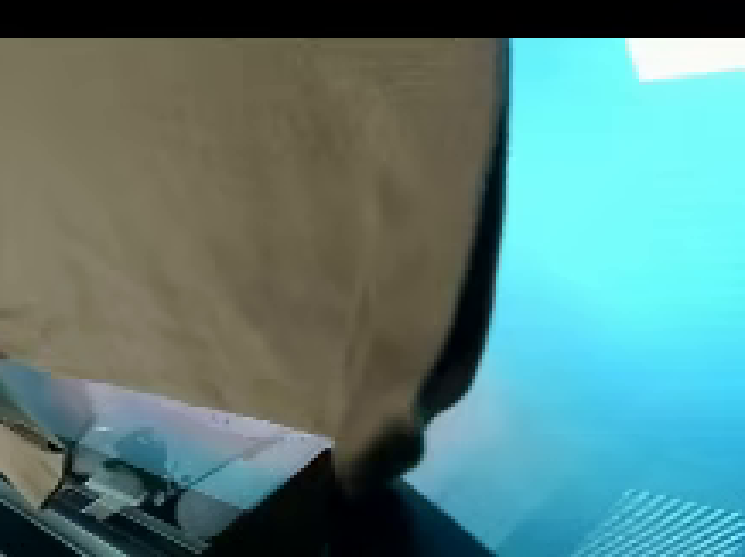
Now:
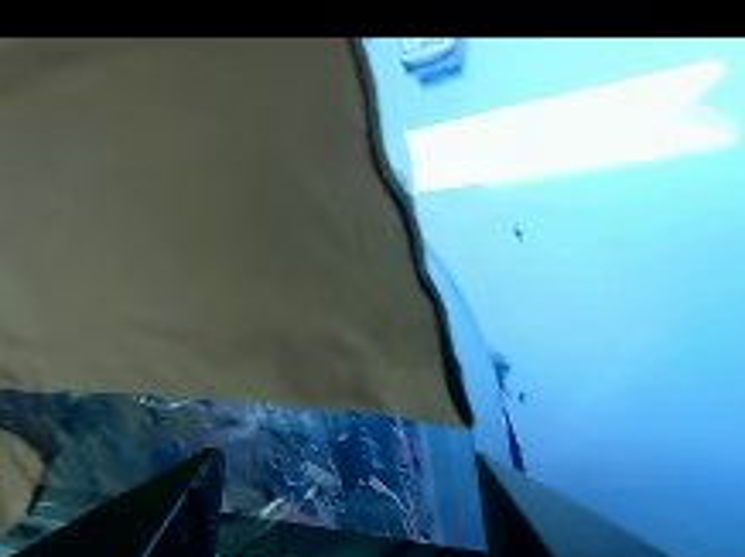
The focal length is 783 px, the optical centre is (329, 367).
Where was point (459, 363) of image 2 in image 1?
moved
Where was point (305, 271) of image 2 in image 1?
[333, 186]
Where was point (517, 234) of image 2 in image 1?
out of view
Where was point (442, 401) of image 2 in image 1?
moved
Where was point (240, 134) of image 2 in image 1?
out of view
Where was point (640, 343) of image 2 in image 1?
out of view
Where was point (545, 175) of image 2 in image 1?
out of view
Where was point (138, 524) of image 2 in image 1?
on the gripper
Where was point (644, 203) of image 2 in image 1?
out of view
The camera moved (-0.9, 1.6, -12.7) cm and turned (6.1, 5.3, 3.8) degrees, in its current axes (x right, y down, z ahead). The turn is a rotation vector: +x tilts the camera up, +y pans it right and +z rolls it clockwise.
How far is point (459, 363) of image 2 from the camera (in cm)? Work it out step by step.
In image 1: it moved, so can't triangulate
Estimated depth ~ 29.3 cm
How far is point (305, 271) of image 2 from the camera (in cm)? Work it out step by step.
In image 1: (333, 186)
Lens distortion: small
Corrected for the turn = (333, 186) rotated by (-6.1, -5.3, -3.8) degrees = (252, 274)
Disparity in x = 252 - 305 = -53 px
Pixels from centre = 252 - 329 = -77 px
Depth = (focal length * move right - pixels from centre * move ahead) / disparity = (783 * (-0.9) - (-77) * (-12.7)) / (-53) = (-704.7 - 977.9) / (-53) = -1682.6 / (-53) = 31.7 cm
